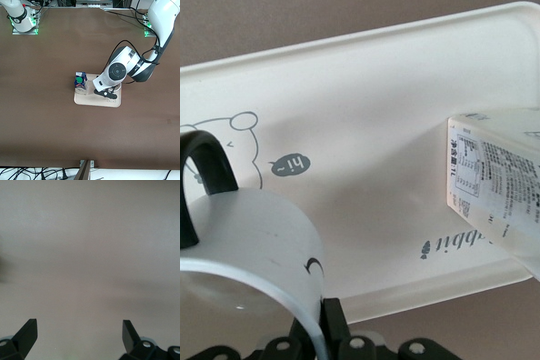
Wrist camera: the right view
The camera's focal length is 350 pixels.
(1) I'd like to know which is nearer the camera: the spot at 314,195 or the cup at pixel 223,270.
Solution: the cup at pixel 223,270
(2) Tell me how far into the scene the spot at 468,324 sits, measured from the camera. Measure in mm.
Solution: approx. 329 mm
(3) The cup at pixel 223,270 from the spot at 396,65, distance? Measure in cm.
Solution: approx. 18.8 cm
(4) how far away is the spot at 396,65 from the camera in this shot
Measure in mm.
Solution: approx. 247 mm
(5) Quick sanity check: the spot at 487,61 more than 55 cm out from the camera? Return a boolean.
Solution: false
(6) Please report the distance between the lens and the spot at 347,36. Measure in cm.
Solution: approx. 23.3 cm
